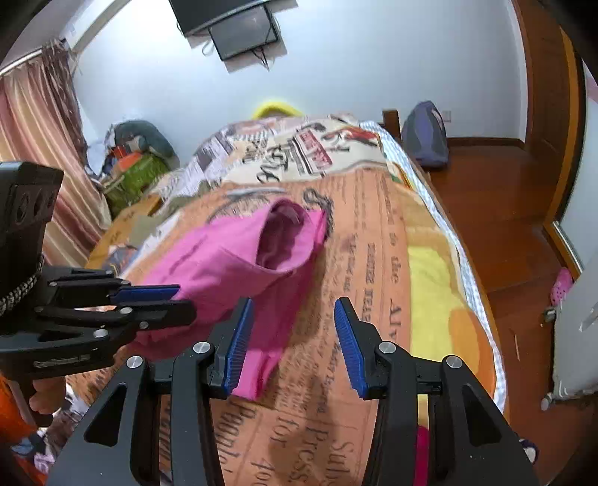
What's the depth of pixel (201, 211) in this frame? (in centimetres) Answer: 43.1 cm
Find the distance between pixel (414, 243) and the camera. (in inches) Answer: 10.9 in
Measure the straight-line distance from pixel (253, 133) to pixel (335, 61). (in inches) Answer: 37.1 in
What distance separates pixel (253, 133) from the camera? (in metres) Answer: 0.748 m
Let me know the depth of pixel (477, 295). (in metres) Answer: 0.292 m
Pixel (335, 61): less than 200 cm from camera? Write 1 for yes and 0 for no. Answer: 1
